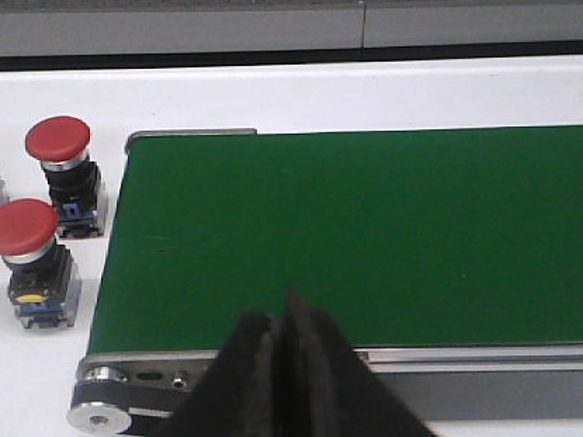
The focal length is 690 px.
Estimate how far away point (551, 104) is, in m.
0.541
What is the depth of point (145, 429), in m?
0.319
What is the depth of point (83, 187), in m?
0.432
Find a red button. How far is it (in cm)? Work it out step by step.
Position in the image: (56, 139)
Endpoints: (25, 139), (89, 139)
Apparent size = 89 − 25 = 64 px
Physical size ≈ 3.7 cm
Distance from the camera = focal length × physical size ÷ apparent size = 690 × 3.7 ÷ 64 = 39.9 cm
